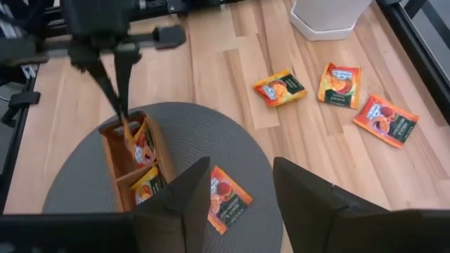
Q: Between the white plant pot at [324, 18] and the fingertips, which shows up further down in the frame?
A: the fingertips
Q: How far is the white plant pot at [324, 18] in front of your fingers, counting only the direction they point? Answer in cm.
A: around 33.5 centimetres
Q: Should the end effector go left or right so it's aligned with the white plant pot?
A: right
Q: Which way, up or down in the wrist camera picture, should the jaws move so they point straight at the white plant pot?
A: up
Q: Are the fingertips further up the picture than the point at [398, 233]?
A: yes
